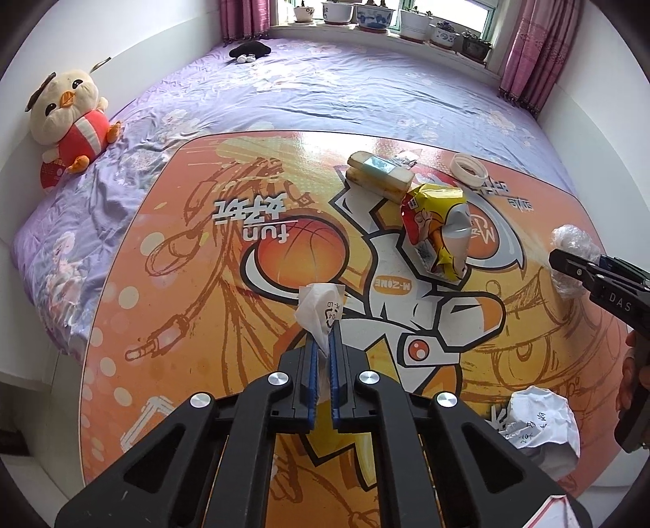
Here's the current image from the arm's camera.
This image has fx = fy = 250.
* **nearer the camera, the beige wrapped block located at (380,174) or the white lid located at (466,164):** The beige wrapped block
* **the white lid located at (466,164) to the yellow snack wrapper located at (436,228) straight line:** 13.0 cm
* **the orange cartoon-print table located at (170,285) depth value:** 14.2 cm
